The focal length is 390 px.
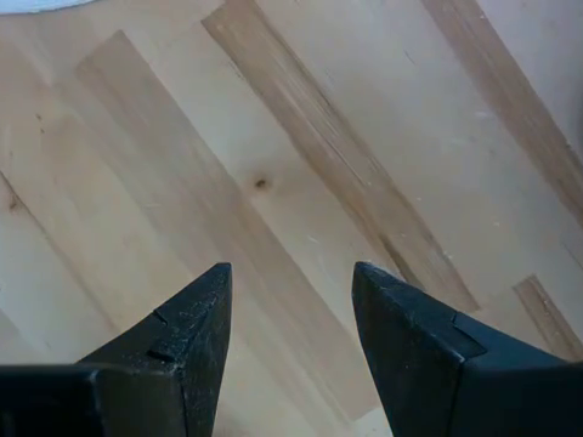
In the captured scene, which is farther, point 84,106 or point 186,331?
point 84,106

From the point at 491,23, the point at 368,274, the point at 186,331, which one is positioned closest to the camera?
the point at 186,331

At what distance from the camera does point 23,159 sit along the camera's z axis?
0.585 feet

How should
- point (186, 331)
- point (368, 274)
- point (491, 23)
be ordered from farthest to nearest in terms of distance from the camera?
point (491, 23)
point (368, 274)
point (186, 331)

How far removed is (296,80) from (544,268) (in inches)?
5.57

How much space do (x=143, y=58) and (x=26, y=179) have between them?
80 mm

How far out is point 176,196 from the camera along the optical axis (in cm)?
18.1

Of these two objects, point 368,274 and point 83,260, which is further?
point 83,260

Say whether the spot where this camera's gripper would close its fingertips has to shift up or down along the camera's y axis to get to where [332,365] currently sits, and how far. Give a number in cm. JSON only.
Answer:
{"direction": "down", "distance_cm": 5.2}

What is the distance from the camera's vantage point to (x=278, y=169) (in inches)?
7.08

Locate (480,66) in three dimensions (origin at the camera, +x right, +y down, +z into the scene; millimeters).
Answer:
(81, -66, 176)

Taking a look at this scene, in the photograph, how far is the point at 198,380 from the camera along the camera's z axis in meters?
0.068

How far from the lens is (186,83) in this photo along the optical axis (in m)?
0.175

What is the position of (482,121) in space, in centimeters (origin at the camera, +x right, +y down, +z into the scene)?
(8.3, -4.2, 17.9)

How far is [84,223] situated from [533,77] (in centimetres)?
21.3

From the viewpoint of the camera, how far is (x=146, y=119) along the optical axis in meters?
0.177

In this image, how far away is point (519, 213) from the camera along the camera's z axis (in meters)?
0.185

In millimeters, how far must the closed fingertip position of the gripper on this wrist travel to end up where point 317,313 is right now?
84

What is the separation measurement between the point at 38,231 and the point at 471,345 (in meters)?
0.192

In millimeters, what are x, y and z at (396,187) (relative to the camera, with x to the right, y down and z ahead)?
(47, -14, 182)

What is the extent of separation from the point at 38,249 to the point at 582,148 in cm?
25.5

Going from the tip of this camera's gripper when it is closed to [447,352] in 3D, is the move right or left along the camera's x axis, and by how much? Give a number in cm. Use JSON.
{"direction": "right", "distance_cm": 2.2}

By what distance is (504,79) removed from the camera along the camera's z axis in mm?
177

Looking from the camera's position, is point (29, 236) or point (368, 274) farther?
point (29, 236)

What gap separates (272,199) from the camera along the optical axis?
18.2cm

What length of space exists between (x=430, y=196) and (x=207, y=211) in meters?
0.102

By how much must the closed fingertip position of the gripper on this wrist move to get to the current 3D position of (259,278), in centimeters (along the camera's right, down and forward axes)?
(-1.8, 0.9, 7.7)
